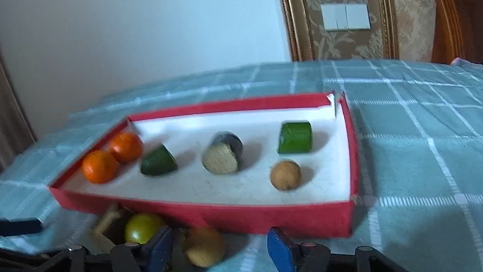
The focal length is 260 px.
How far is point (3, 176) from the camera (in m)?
0.460
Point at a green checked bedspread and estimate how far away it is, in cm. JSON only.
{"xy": [428, 132], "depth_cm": 22.9}
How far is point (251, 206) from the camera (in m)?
0.164
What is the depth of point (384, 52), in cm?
70.4
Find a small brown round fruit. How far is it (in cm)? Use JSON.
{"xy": [284, 173], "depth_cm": 20.3}
